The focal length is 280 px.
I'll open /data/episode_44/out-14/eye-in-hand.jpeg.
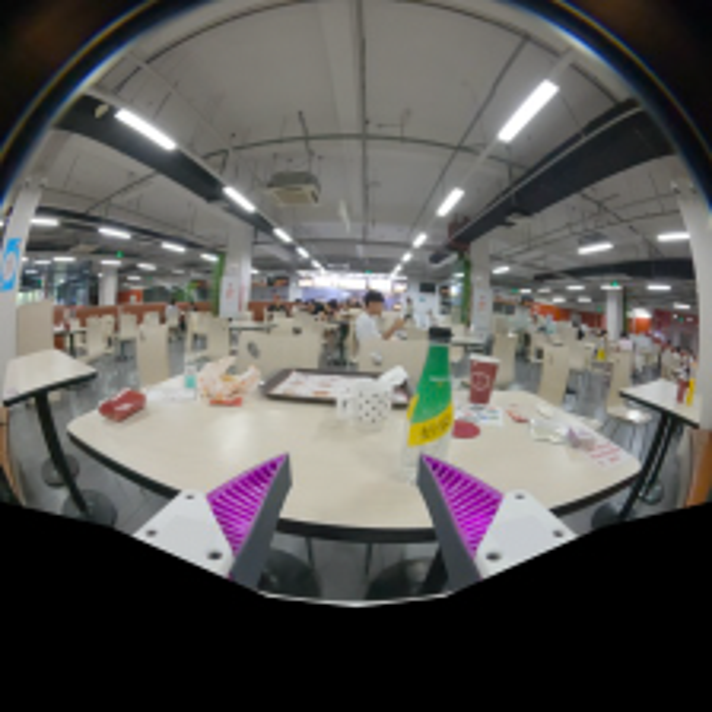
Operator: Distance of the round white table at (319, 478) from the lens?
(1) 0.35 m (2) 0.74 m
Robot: 1
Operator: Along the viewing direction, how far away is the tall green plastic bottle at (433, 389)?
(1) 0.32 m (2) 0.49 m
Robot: 1
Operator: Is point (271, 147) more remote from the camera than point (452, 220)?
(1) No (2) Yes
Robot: 1
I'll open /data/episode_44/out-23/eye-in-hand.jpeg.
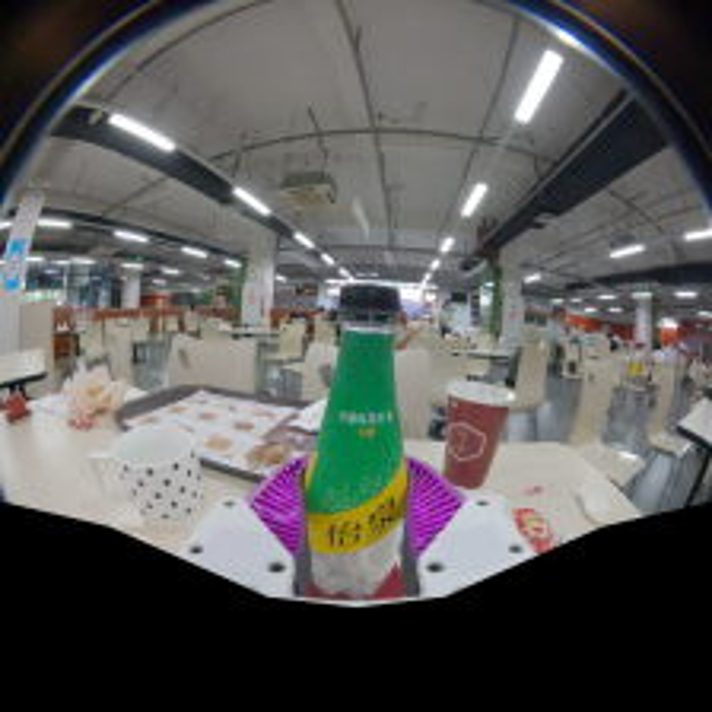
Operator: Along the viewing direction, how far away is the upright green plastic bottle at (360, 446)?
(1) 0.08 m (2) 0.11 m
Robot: 2
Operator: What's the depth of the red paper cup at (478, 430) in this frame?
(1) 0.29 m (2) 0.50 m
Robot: 1
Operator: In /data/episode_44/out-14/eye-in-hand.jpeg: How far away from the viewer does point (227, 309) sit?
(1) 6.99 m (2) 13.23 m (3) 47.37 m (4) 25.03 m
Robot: 1
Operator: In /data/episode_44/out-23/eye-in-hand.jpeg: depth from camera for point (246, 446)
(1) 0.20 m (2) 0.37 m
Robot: 2
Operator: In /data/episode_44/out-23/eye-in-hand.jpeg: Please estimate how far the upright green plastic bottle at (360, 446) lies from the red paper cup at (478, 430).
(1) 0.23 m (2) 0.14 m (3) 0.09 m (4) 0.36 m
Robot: 1
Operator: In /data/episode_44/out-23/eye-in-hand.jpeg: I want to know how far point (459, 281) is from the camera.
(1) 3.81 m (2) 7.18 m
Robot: 2
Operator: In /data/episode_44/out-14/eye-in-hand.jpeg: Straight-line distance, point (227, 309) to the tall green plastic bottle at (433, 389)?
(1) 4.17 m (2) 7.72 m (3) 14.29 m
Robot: 2
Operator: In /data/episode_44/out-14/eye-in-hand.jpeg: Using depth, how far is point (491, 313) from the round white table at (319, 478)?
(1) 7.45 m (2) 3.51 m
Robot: 1
